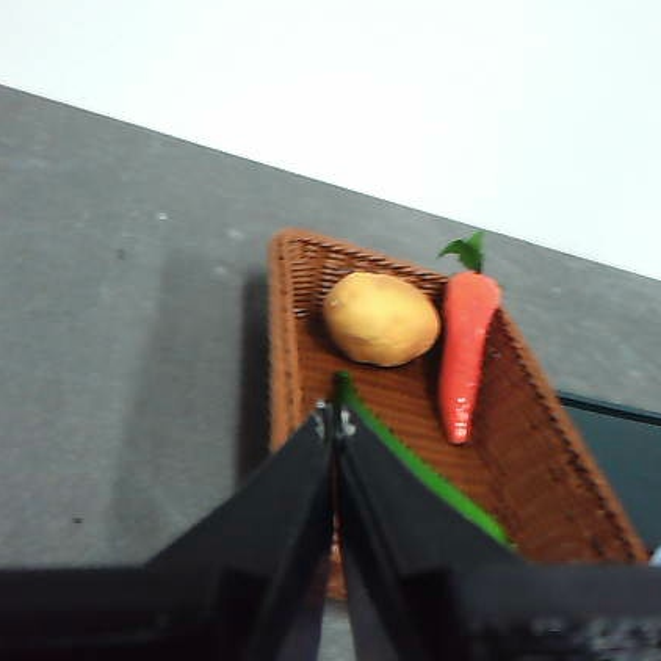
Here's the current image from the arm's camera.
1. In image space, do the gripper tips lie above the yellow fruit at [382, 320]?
No.
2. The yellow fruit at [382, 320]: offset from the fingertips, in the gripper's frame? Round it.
3 cm to the right, 11 cm down, 30 cm forward.
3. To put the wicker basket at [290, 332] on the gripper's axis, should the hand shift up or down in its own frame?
Down.
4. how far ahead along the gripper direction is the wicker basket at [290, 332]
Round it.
26 cm.
